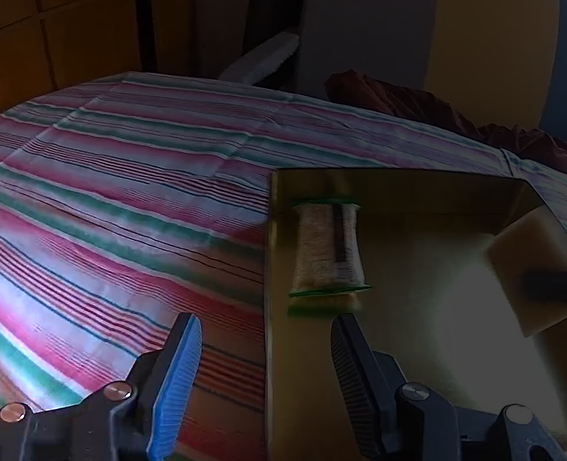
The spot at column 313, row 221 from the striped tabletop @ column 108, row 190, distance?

0.229 m

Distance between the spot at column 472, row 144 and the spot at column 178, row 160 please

0.416 m

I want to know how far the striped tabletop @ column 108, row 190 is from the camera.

0.367 m

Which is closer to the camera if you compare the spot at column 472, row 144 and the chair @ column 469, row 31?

The spot at column 472, row 144

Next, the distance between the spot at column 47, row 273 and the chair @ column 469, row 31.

1.072 m

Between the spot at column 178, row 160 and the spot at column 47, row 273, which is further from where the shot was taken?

The spot at column 178, row 160

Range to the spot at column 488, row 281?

0.291 m

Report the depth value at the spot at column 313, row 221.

0.308 m

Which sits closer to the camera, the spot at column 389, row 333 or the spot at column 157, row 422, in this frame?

The spot at column 157, row 422

